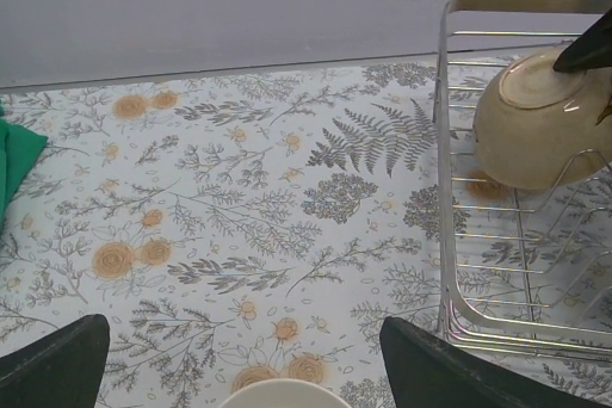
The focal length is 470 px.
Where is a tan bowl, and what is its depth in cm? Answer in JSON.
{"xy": [539, 115], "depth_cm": 34.1}
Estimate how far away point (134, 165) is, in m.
0.491
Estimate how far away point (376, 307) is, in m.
0.392
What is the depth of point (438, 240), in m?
0.418
